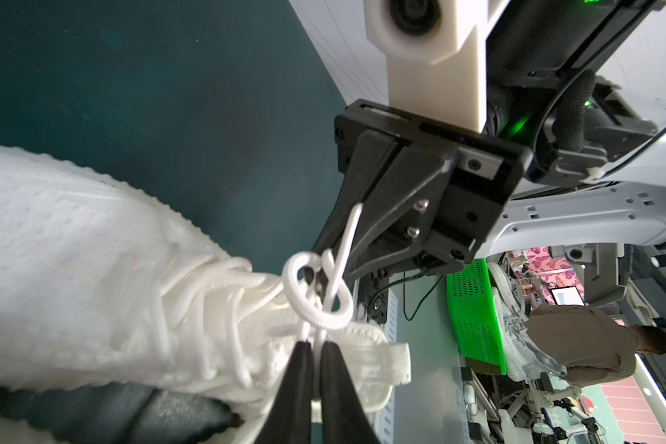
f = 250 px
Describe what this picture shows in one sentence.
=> Black robotic grippers are handling the white laces of a white shoe on a dark green surface, with a cluttered room in the background.
tool tip to the loose knot near (312, 308), distance please
Report lengths in metres. Number only.
=> 0.020
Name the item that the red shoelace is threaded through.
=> The lace is white, and it's on a shoe.
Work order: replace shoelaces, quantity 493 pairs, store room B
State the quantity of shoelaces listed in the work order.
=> The work order lists 493 pairs of shoelaces.
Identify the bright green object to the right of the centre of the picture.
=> A plastic basket
